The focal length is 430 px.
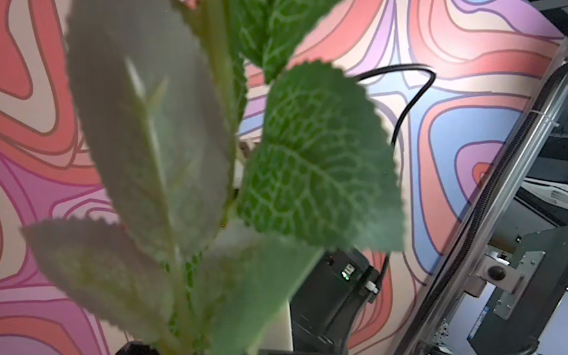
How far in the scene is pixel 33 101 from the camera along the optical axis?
50.2 centimetres

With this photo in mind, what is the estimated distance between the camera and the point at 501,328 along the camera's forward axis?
0.725m

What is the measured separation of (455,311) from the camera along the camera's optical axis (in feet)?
2.562

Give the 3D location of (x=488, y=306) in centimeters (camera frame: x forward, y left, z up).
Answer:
(80.3, -33.8, -20.9)

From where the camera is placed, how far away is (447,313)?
30.24 inches

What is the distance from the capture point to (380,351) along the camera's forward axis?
30.25 inches

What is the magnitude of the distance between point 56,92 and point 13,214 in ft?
0.524

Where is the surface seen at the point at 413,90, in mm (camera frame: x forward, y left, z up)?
(700, -183, 118)

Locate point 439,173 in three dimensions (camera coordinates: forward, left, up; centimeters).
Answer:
(74.8, -23.7, 0.2)

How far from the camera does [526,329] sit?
64.7 centimetres

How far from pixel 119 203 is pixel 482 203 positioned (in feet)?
2.572

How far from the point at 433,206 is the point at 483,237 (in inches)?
3.77

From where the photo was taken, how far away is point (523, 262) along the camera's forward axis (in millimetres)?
790

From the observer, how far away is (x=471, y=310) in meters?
0.800

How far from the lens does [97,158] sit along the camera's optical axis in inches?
2.69
